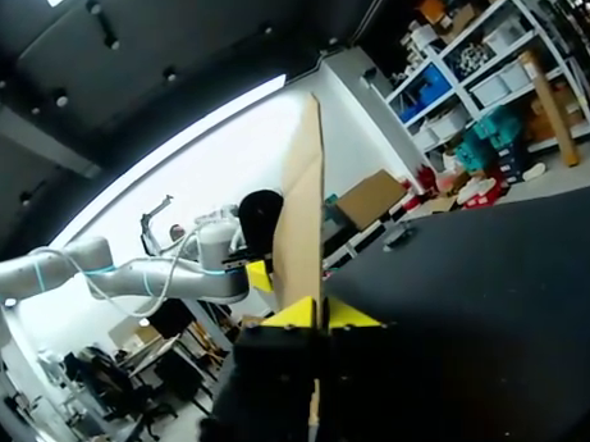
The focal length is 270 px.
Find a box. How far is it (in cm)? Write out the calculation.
Pixel: (378, 192)
Opposite edges: (360, 183), (384, 213)
Size in the image = sqrt((384 - 360)^2 + (213 - 183)^2) = 38 px
Actual size: about 21.0 cm
Depth = focal length * actual size / size in the image = 270 * 21.0 / 38 = 149.2 cm
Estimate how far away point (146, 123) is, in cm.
297.1
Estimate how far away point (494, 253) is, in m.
0.344
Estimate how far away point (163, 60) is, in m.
2.409
